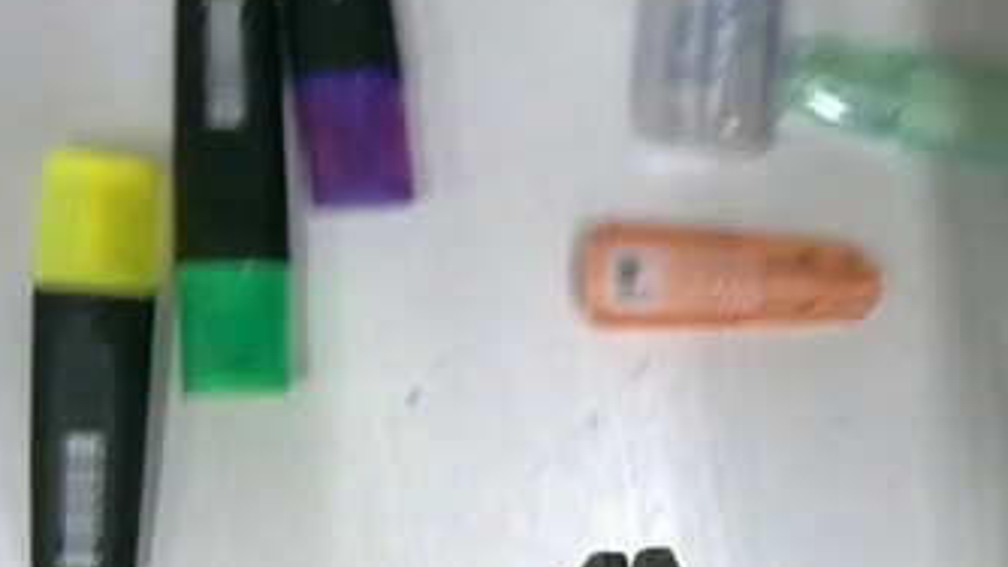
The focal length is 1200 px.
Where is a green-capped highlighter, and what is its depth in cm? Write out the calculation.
Position in the image: (230, 158)
Endpoints: (175, 184), (284, 180)
Size in pixels = sqrt((284 - 175)^2 + (184 - 180)^2) = 109 px
Actual size: about 2.6 cm
Depth = focal length * actual size / size in pixels = 1200 * 2.6 / 109 = 28.6 cm
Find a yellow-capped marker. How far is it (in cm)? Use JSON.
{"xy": [104, 203], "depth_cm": 28.3}
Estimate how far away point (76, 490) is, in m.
0.286
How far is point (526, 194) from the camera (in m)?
0.321
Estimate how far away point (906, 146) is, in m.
0.342
